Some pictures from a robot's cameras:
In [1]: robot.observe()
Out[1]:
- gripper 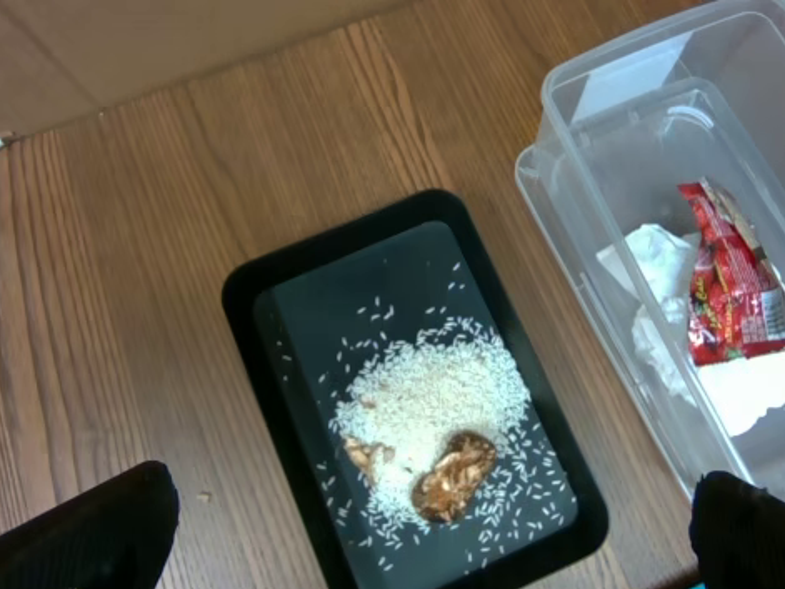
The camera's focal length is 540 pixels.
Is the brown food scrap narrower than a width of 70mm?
Yes

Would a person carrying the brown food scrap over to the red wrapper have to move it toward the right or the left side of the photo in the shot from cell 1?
Right

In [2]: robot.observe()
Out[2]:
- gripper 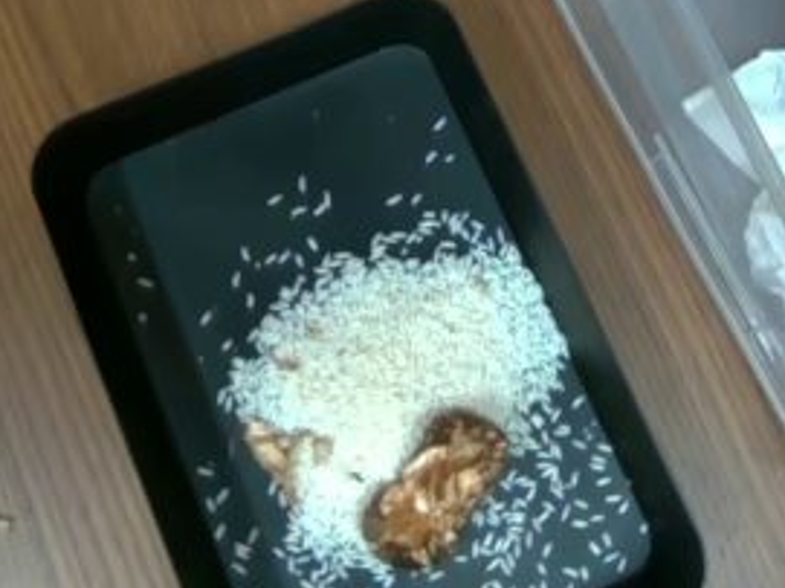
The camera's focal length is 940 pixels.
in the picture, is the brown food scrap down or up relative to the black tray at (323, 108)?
Down

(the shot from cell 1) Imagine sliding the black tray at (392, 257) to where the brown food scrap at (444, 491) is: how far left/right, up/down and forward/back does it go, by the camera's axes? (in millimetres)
40mm right, then 167mm down, then 43mm back

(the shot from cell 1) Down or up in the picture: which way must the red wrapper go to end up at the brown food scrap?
Down

